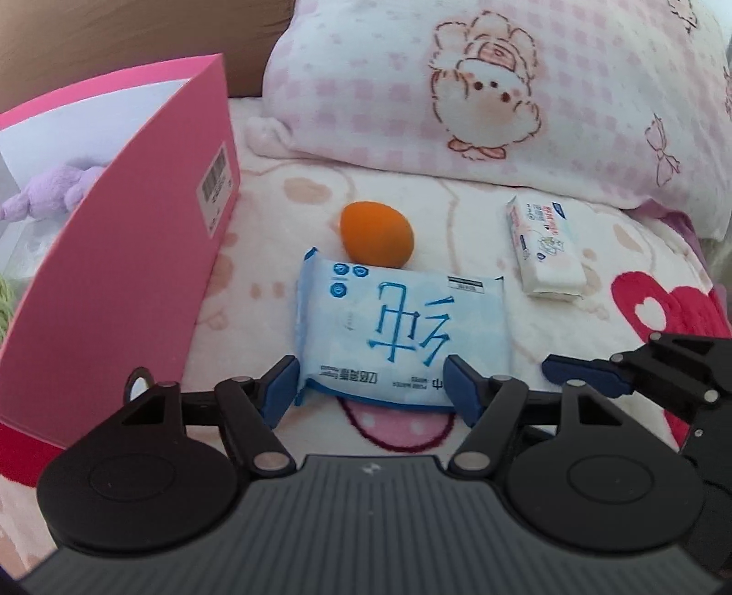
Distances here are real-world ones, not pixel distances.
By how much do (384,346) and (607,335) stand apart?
161 millimetres

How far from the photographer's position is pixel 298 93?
0.769ft

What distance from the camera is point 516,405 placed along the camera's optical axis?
3.22 inches

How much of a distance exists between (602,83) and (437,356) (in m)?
0.305

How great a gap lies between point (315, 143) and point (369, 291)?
146mm

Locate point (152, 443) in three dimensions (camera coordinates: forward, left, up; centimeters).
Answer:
(5.8, 4.8, -3.6)

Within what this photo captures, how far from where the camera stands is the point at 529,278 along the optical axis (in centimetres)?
20.7

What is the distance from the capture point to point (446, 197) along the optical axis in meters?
0.253

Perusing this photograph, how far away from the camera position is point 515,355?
0.180 m

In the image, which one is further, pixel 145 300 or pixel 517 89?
pixel 517 89

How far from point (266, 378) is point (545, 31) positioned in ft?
1.125

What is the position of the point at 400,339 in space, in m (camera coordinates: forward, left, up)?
(0.160, -0.015, -0.027)

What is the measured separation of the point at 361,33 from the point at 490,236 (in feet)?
0.626

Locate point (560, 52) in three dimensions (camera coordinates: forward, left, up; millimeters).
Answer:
(223, -174, 210)

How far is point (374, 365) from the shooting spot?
6.01 inches

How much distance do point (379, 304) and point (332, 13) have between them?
24.6 centimetres

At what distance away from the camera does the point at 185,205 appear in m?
0.147

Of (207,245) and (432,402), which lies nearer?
(432,402)

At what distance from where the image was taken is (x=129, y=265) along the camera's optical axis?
10.5 centimetres

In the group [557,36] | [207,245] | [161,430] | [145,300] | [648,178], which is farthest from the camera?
[648,178]

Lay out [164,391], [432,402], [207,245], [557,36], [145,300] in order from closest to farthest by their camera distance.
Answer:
[164,391], [145,300], [432,402], [207,245], [557,36]

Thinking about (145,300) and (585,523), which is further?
(145,300)

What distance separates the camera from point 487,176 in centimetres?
26.6
